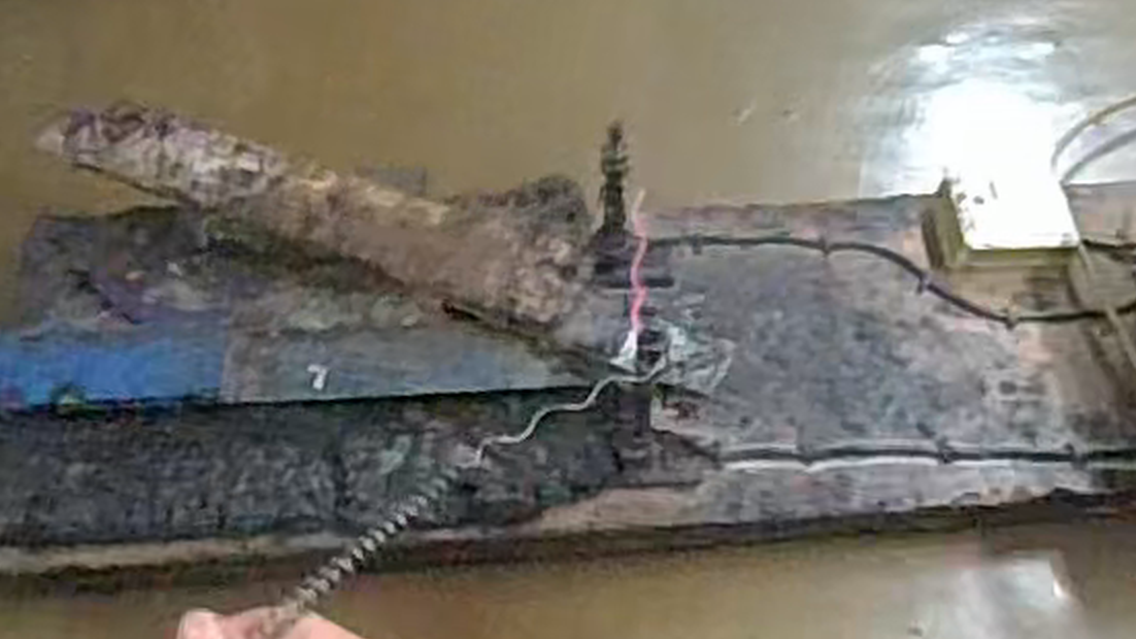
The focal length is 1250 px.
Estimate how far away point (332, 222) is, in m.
0.458
